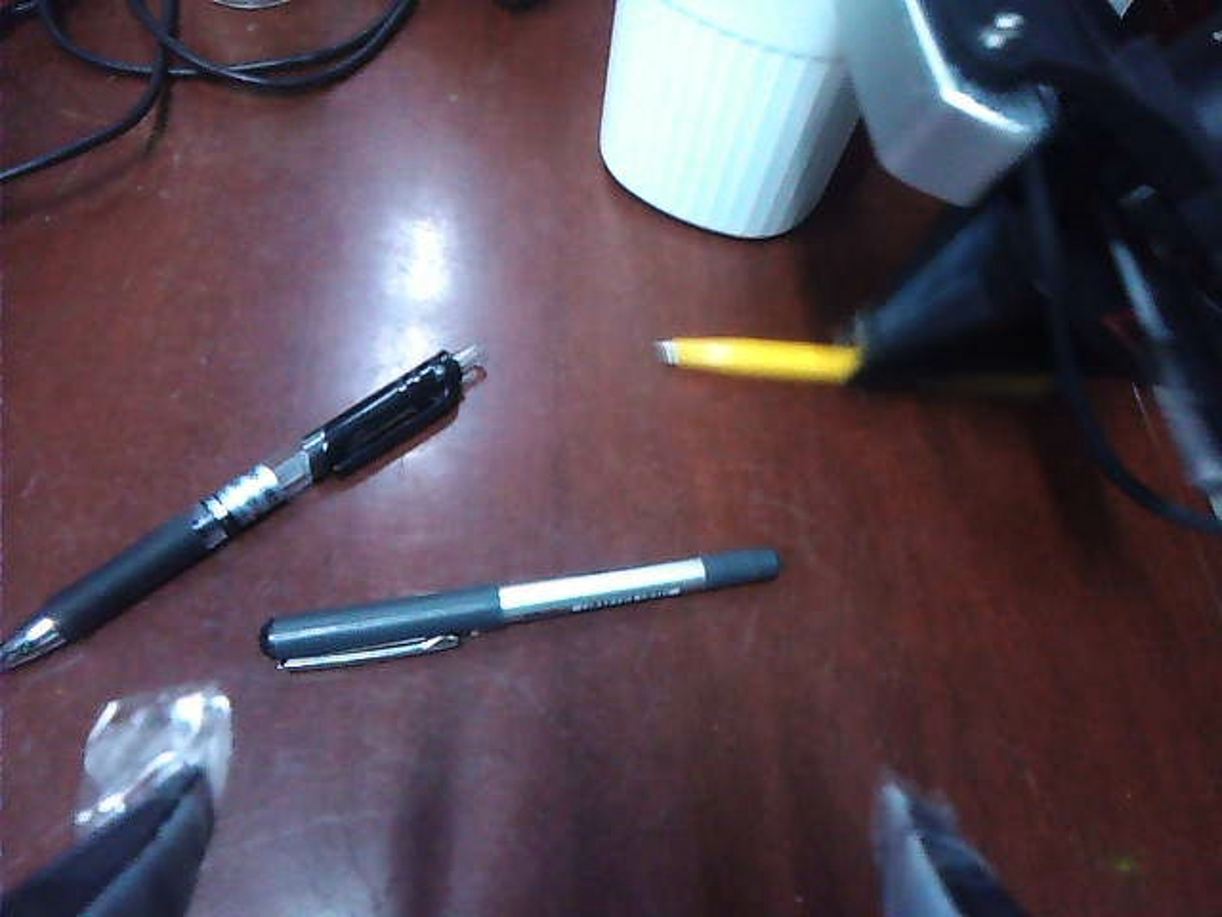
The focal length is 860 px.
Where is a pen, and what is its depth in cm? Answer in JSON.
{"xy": [426, 392], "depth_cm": 25.9}
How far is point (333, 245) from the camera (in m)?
0.293
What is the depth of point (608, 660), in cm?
23.3
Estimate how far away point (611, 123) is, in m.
0.303
